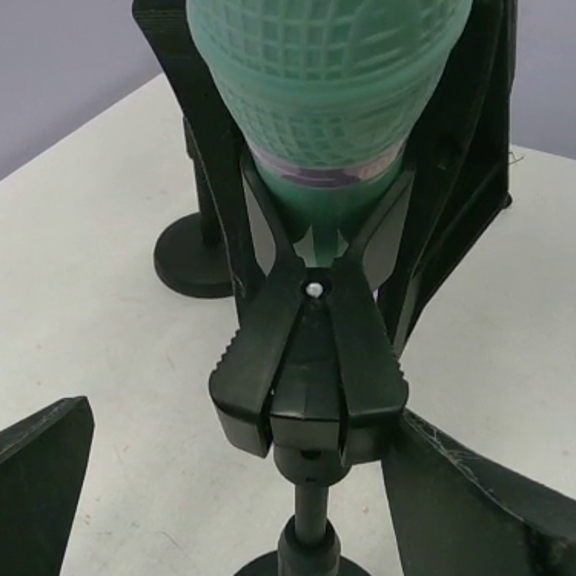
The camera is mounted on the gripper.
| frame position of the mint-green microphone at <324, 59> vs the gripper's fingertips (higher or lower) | higher |
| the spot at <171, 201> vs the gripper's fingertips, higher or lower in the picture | higher |
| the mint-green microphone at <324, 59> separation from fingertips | 0.083m |
